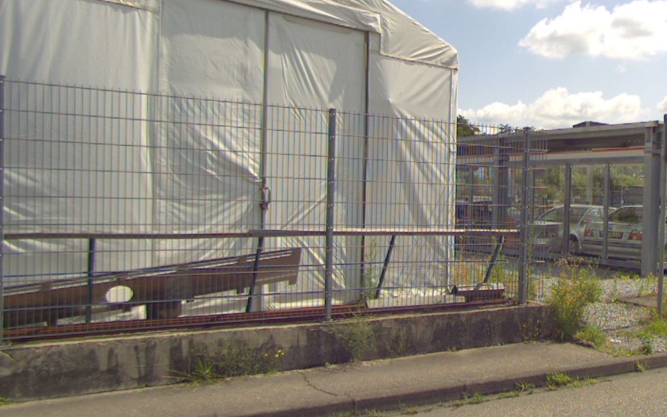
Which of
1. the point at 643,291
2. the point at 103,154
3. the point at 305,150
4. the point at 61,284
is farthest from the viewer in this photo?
the point at 643,291

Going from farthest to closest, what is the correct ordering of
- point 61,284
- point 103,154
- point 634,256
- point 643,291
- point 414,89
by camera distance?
point 634,256, point 643,291, point 414,89, point 103,154, point 61,284

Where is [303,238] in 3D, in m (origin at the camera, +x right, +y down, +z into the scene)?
(-0.30, 0.31, 7.08)

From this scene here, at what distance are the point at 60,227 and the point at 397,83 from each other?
12.4 feet

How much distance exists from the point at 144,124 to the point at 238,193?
1.07 meters

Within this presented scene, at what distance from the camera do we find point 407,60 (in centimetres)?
761

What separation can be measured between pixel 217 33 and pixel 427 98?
2.57 meters

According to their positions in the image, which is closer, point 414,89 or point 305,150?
point 305,150

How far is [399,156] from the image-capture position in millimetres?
7581

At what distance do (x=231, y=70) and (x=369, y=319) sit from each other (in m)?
2.72

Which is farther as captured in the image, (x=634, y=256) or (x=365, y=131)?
(x=634, y=256)

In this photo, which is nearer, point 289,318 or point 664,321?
point 289,318

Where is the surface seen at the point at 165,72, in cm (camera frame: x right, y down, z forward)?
(-151, -120, 631)

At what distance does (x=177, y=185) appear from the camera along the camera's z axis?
6.42 metres

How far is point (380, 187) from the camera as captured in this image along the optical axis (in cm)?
748

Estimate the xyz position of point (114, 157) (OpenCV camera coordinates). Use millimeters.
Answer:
(-1861, -424, 6041)

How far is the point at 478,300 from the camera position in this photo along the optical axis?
682 cm

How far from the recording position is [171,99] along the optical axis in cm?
635

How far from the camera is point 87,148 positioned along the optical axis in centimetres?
595

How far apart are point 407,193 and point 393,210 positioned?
0.28 metres

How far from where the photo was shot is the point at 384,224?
24.7 feet

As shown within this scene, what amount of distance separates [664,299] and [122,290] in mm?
6156

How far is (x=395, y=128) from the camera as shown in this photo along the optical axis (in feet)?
24.6
